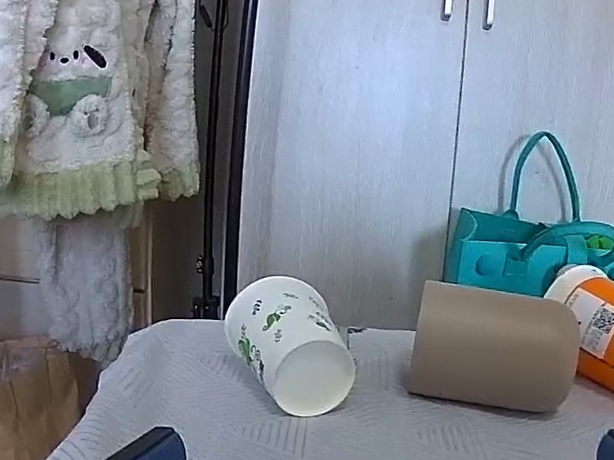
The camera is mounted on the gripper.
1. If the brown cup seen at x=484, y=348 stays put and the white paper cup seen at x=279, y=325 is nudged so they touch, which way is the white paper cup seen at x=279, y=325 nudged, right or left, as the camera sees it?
Right.
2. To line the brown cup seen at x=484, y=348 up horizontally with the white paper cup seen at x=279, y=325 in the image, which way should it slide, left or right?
Left.
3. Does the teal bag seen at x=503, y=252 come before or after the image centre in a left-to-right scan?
After.
